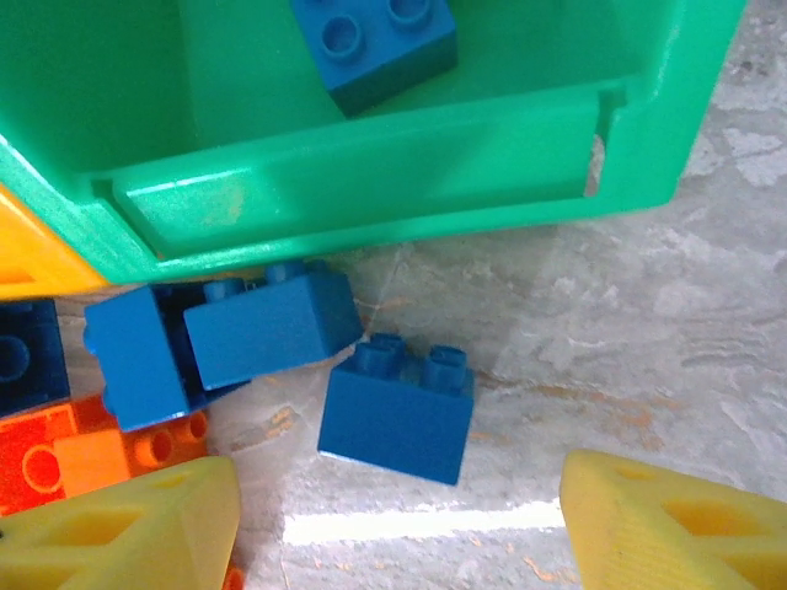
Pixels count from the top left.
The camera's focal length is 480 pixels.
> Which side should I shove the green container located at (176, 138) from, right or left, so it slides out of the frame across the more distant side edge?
left
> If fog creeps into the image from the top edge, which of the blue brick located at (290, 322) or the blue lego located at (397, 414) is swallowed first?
the blue brick
